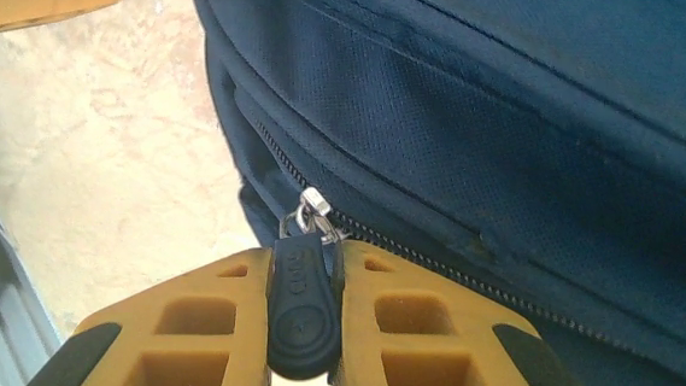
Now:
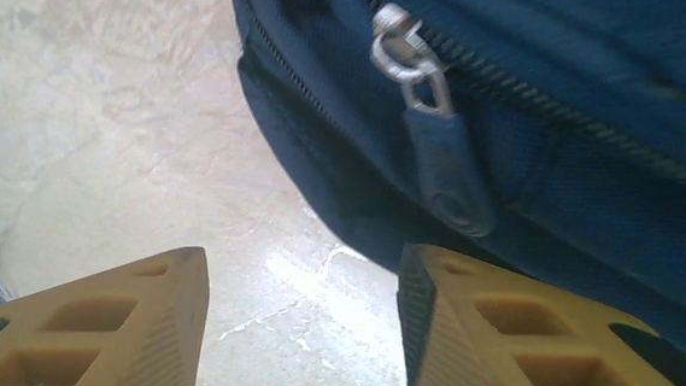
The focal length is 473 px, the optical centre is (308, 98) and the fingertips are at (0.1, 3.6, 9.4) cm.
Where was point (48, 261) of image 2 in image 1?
[38, 212]
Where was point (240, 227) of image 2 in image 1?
[166, 206]
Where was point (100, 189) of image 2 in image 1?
[80, 164]
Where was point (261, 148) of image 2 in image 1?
[190, 151]
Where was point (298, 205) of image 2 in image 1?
[205, 196]
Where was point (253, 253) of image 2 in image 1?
[171, 227]
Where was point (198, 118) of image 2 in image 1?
[152, 121]
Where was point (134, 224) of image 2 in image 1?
[98, 194]
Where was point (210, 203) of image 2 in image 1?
[150, 185]
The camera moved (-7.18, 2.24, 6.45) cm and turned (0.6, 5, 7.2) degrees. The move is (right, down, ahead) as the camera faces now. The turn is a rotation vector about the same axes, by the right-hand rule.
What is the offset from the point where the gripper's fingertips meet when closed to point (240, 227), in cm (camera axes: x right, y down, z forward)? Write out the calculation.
In image 1: (166, 206)
Lens distortion: small
Without the rotation = (166, 206) rotated by (-0.6, -5, -7.2) degrees = (135, 235)
Disparity in x = 135 - 240 = -105 px
Pixels from centre = 135 - 308 = -173 px
Depth = (focal length × move right - pixels from centre × move ahead) / disparity = (473 × (-7.18) - (-173) × 6.45) / (-105) = (-3396.14 - (-1115.85)) / (-105) = -2280.29 / (-105) = 21.7 cm
Right of the camera = (x - centre x) × depth / focal length = (240 - 308) × 21.7 / 473 = -3.1 cm
Down from the camera = (y - centre y) × depth / focal length = (227 - 98) × 21.7 / 473 = 5.9 cm
Offset = (right, down, depth) - fingertips = (-3.1, 5.9, 21.7) - (0.1, 3.6, 9.4) = (-3.2, 2.3, 12.3) cm
Would closing now pinch that exact spot? no
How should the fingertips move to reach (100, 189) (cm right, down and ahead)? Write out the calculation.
In image 1: (80, 164)
Lens distortion: small
Without the rotation = (80, 164) rotated by (-0.6, -5, -7.2) degrees = (38, 204)
Disparity in x = 38 - 100 = -62 px
Pixels from centre = 38 - 308 = -270 px
Depth = (focal length × move right - pixels from centre × move ahead) / disparity = (473 × (-7.18) - (-270) × 6.45) / (-62) = (-3396.14 - (-1741.5)) / (-62) = -1654.64 / (-62) = 26.7 cm
Right of the camera = (x - centre x) × depth / focal length = (100 - 308) × 26.7 / 473 = -11.7 cm
Down from the camera = (y - centre y) × depth / focal length = (189 - 98) × 26.7 / 473 = 5.1 cm
Offset = (right, down, depth) - fingertips = (-11.7, 5.1, 26.7) - (0.1, 3.6, 9.4) = (-11.8, 1.5, 17.3) cm
Would closing now pinch that exact spot? no
